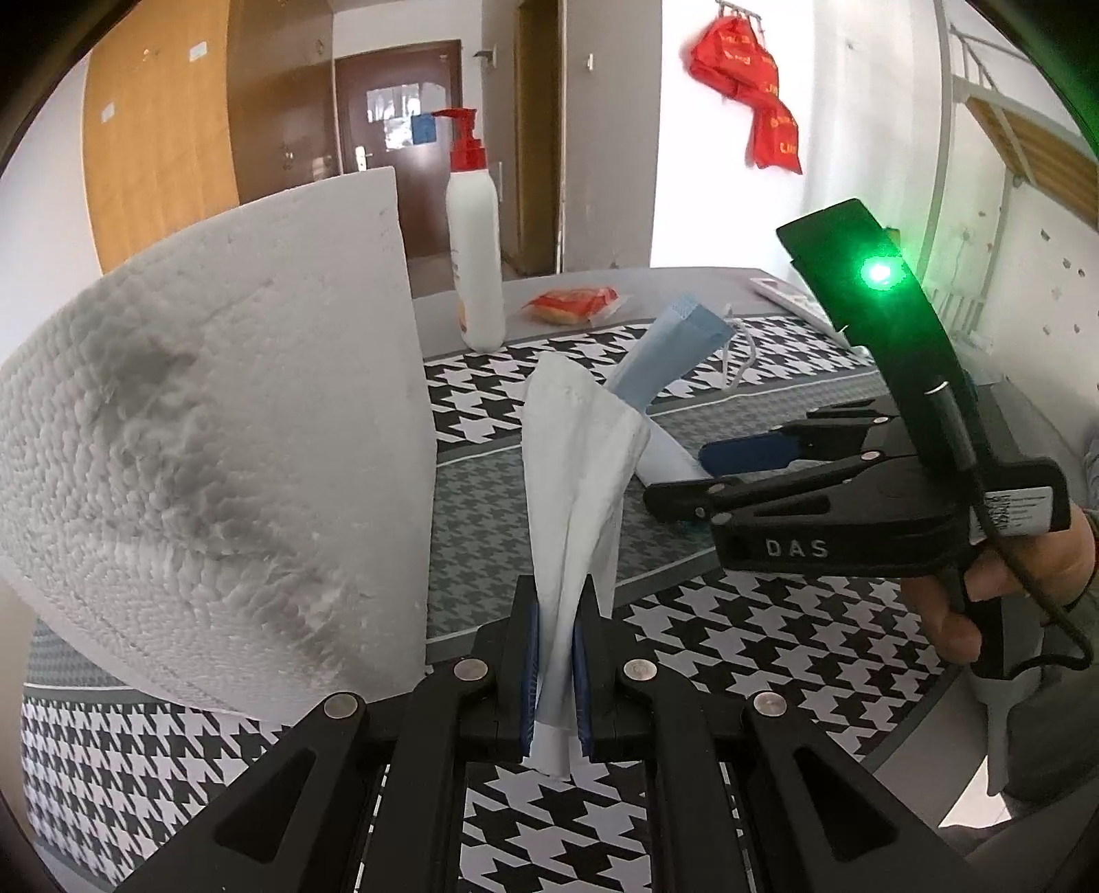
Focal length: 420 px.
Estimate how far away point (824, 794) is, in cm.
4.4
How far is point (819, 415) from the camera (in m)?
0.184
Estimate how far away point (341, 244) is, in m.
0.090
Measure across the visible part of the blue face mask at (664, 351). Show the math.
True span ≈ 3.1 cm
Opposite edges: (646, 332), (685, 374)
Span in pixels = √((685 − 646)² + (374 − 332)²) = 57 px
